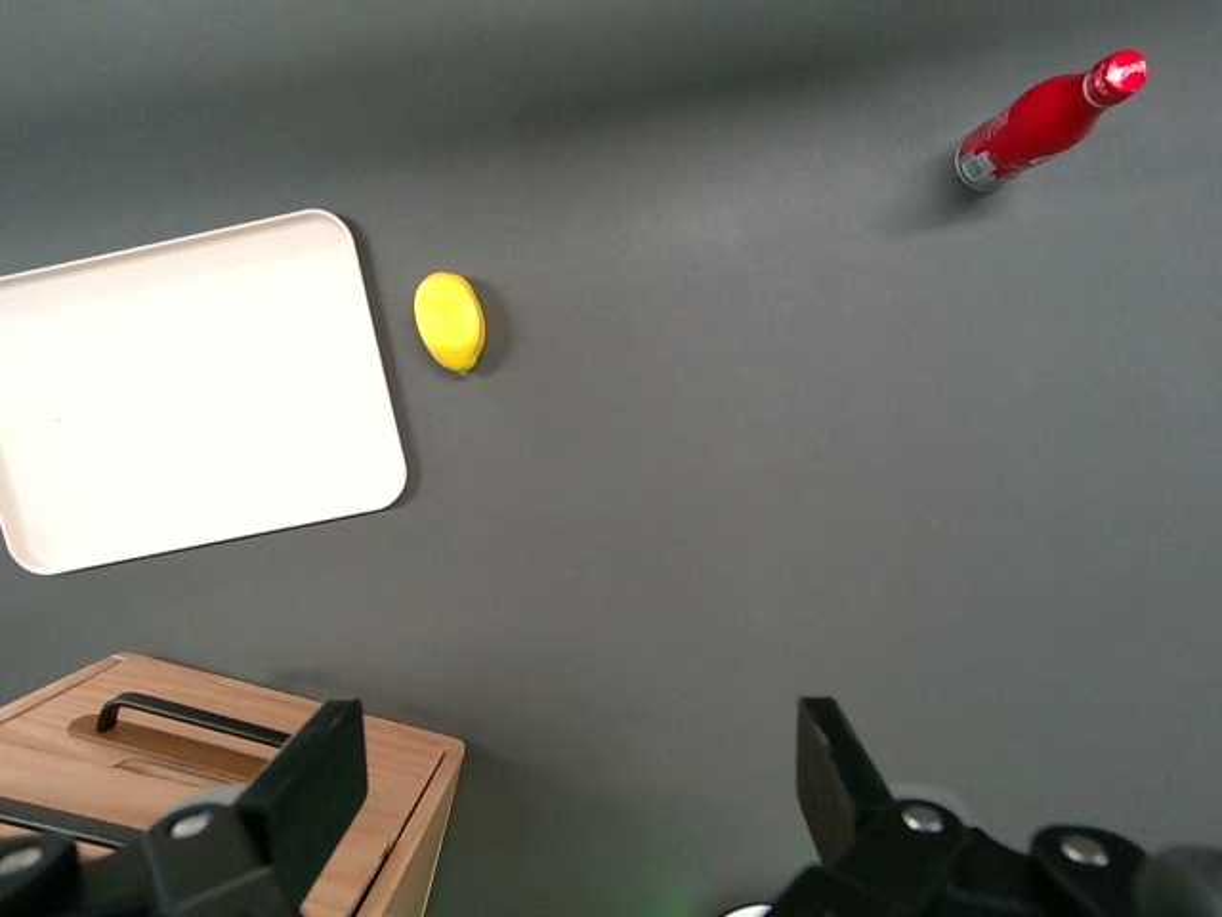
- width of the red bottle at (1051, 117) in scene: 2.0 inches
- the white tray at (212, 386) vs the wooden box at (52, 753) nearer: The wooden box
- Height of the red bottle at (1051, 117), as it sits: 7.1 inches
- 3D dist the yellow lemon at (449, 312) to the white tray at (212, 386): 9.3 inches
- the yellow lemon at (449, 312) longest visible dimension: 3.2 inches
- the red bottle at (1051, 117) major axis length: 6.5 inches
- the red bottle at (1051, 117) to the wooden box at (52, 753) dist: 32.9 inches
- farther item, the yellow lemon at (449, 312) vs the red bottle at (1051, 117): The yellow lemon
